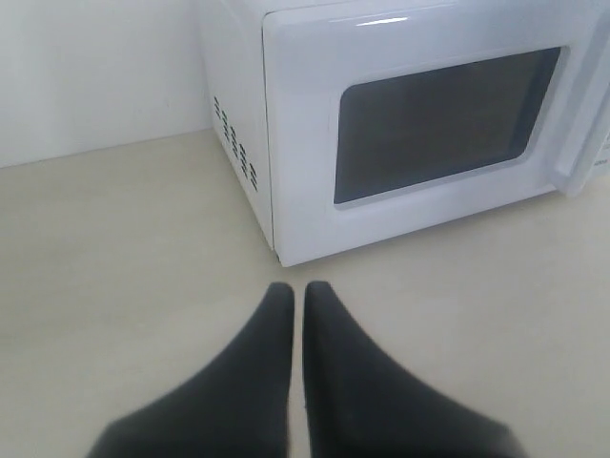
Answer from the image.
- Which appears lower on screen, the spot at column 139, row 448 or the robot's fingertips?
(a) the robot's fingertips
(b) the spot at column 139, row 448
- b
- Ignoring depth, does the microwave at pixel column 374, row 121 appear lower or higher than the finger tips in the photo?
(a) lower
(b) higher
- b
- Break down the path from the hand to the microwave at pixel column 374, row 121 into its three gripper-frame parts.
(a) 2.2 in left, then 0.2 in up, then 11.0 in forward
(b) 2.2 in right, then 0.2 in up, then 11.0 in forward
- b
